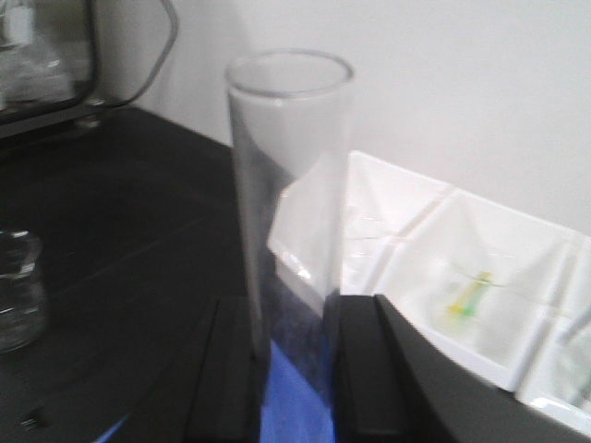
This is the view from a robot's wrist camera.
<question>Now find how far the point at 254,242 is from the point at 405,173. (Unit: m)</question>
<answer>0.595</answer>
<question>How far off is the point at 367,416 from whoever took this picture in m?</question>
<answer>0.077</answer>
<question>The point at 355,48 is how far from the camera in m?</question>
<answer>0.697</answer>
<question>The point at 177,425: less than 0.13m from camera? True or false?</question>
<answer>true</answer>
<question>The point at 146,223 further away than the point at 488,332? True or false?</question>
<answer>true</answer>
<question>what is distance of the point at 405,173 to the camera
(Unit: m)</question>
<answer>0.655</answer>
